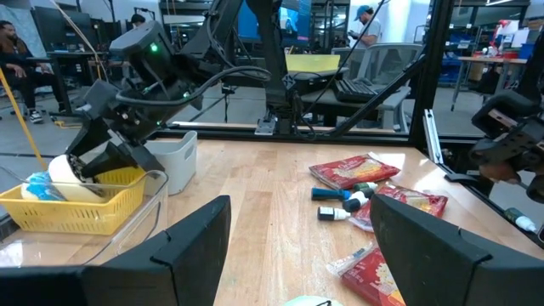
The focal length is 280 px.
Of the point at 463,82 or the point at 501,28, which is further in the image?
the point at 463,82

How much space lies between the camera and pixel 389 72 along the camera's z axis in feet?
5.306

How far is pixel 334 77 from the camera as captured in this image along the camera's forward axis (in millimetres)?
1200

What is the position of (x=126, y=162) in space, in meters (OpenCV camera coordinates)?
(-0.210, 0.010, 0.388)

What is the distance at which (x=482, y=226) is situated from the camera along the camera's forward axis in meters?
0.415

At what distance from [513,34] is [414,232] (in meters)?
5.478

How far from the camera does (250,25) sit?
111.7 cm

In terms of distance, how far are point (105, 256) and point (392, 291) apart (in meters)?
0.340

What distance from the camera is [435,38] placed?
2.146ft

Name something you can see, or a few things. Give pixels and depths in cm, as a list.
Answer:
- basket [85,200]: 37.3 cm
- doughnut [65,170]: 36.7 cm

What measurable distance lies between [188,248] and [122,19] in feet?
17.081

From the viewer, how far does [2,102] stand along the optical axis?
407.0 centimetres

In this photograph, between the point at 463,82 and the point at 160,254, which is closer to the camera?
the point at 160,254

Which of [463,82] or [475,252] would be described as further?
[463,82]

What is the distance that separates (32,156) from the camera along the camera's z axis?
272.7 centimetres

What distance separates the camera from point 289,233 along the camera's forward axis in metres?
0.393

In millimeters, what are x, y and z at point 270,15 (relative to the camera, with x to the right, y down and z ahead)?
(-8, -303, 592)

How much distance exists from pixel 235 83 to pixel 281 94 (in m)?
0.564
